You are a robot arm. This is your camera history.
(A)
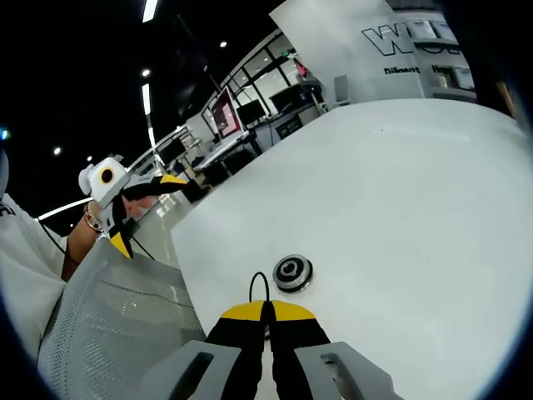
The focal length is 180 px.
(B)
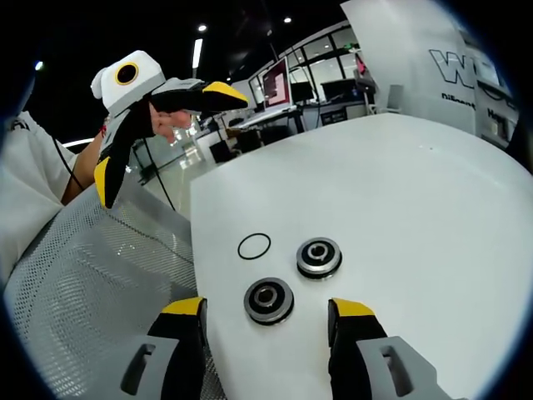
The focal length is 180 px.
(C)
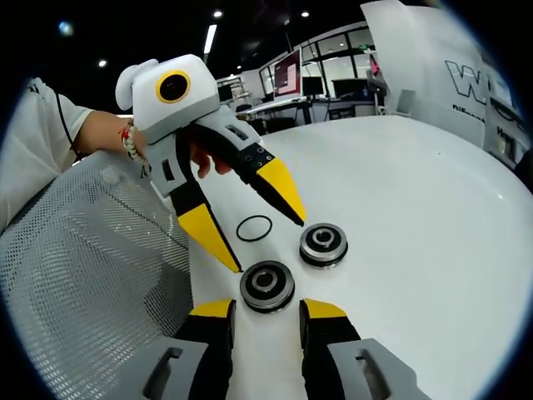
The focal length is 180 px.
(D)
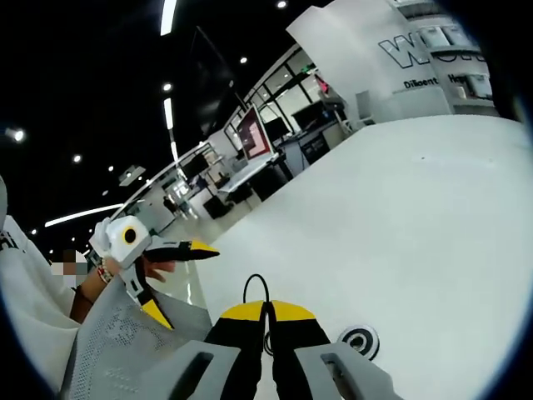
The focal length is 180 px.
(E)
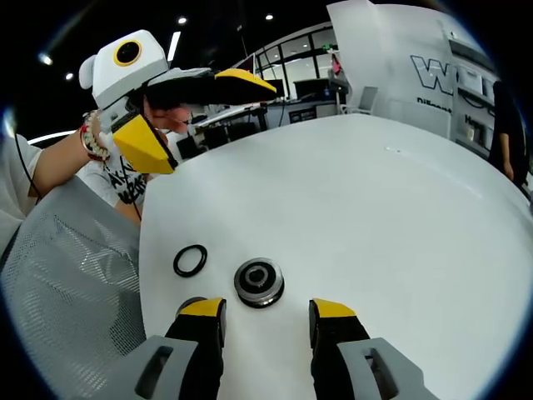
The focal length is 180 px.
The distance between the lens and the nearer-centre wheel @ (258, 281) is 5 inches.
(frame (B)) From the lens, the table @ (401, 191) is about 8 inches away.
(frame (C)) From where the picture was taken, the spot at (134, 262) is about 6 inches away.
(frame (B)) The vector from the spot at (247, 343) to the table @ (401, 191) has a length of 11 inches.
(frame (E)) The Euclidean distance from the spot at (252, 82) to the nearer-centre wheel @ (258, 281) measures 6 inches.
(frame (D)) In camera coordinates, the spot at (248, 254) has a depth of 16 inches.
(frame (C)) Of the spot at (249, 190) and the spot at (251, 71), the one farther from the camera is the spot at (251, 71).
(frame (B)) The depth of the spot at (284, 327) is 5 inches.
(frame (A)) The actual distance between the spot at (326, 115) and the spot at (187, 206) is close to 133 inches.
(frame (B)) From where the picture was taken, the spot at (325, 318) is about 5 inches away.
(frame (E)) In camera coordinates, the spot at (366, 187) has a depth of 10 inches.
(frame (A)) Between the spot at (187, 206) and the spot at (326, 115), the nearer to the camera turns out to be the spot at (326, 115).
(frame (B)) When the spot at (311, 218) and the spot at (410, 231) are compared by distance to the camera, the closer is the spot at (410, 231).
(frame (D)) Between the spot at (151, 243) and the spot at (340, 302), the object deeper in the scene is the spot at (151, 243).
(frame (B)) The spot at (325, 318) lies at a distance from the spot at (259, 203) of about 8 inches.
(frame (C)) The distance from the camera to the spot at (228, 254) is 4 inches.
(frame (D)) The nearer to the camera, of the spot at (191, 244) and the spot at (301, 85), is the spot at (191, 244).
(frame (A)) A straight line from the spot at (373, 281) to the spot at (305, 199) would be 8 inches long.
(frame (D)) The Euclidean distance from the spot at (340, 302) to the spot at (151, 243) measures 12 inches.
